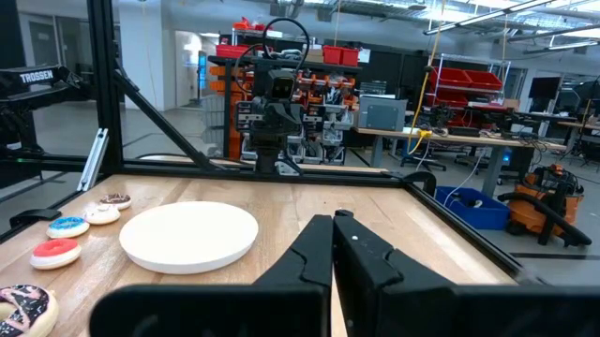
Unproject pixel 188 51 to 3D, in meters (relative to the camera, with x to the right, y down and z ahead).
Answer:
(-1.629, -1.729, 4.375)

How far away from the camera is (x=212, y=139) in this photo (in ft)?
8.383

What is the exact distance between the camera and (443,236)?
0.537m

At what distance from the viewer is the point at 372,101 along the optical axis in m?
2.202

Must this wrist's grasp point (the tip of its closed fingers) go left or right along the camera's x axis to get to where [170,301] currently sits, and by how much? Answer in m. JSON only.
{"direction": "left", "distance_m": 0.025}

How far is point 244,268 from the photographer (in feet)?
1.321

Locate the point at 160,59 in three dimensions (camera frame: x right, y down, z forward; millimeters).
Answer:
(-2015, -1590, 4323)

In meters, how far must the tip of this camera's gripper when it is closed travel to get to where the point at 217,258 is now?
0.315

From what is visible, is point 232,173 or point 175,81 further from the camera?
point 175,81

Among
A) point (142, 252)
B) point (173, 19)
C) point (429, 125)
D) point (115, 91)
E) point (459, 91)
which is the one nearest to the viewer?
point (142, 252)

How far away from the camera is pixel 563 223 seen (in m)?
2.099

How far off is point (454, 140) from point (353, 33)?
2777 mm

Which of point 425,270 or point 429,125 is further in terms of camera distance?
point 429,125

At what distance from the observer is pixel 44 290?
0.968ft

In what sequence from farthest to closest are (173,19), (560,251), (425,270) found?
(173,19) → (560,251) → (425,270)

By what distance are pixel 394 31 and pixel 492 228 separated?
321.1 centimetres

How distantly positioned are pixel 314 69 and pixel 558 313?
2221 millimetres

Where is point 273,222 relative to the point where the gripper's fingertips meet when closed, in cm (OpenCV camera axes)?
(-6.0, 7.3, 42.5)

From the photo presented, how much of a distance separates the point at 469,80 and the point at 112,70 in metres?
3.749

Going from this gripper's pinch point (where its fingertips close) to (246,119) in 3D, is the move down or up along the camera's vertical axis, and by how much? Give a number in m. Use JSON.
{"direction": "up", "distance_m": 0.114}

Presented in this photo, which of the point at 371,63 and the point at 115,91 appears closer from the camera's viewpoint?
the point at 115,91

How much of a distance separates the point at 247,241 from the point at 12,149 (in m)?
0.649

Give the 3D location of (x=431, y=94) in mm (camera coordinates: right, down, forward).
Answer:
(1484, -868, 3442)

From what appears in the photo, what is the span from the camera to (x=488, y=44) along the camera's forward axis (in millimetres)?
4481

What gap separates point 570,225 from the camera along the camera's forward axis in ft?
6.955

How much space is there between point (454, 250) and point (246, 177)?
46.2 centimetres

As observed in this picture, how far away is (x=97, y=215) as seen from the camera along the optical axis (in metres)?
0.476
